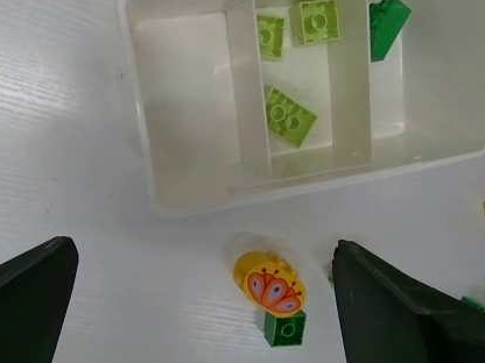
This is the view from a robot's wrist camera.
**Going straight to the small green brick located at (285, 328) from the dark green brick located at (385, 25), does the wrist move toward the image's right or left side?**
left

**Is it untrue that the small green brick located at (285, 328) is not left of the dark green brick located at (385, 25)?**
yes

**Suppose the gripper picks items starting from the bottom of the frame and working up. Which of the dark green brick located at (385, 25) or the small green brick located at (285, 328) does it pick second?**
the dark green brick

